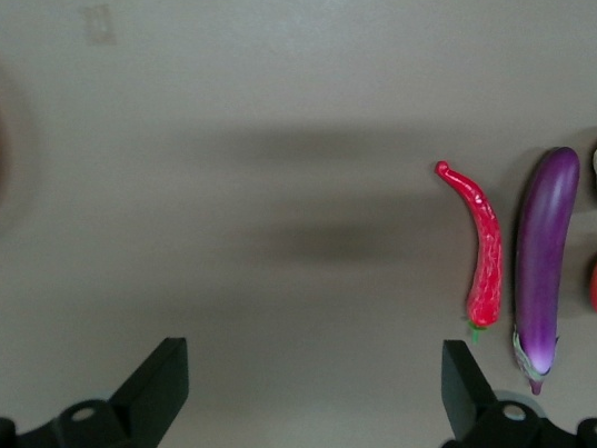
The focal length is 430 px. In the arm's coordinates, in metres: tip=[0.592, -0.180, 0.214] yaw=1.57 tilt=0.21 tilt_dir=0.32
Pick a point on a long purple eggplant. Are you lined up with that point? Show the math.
Long purple eggplant: at (548, 202)
Spot straight below the gripper: (313, 186)
Offset right in the picture ~ 0.195 m
Offset up in the picture ~ -0.013 m
Picture right, in the arm's axes = (cos(yaw), sin(yaw)) = (cos(1.57), sin(1.57)) = (0.001, 1.000)
Picture up, in the arm's axes = (-sin(yaw), cos(yaw)) = (-1.000, 0.001)
Move = offset right * picture right + offset up * picture up = 0.195 * (0.001, 1.000) + (-0.013) * (-1.000, 0.001) = (0.013, 0.195) m
Goal = tip + move = (0.592, -0.180) + (0.013, 0.195) = (0.605, 0.015) m
Length of the move = sqrt(0.013**2 + 0.195**2) = 0.195 m
Lined up (within 0.02 m)? 0.195 >= 0.02, so no
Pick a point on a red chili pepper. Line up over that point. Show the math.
Red chili pepper: at (485, 297)
Spot straight below the gripper: (313, 186)
Offset right in the picture ~ 0.151 m
Offset up in the picture ~ -0.104 m
Picture right, in the arm's axes = (cos(yaw), sin(yaw)) = (cos(1.57), sin(1.57)) = (0.001, 1.000)
Picture up, in the arm's axes = (-sin(yaw), cos(yaw)) = (-1.000, 0.001)
Move = offset right * picture right + offset up * picture up = 0.151 * (0.001, 1.000) + (-0.104) * (-1.000, 0.001) = (0.104, 0.151) m
Goal = tip + move = (0.592, -0.180) + (0.104, 0.151) = (0.696, -0.029) m
Length of the move = sqrt(0.104**2 + 0.151**2) = 0.183 m
Lined up already (within 0.02 m)? 0.183 >= 0.02, so no
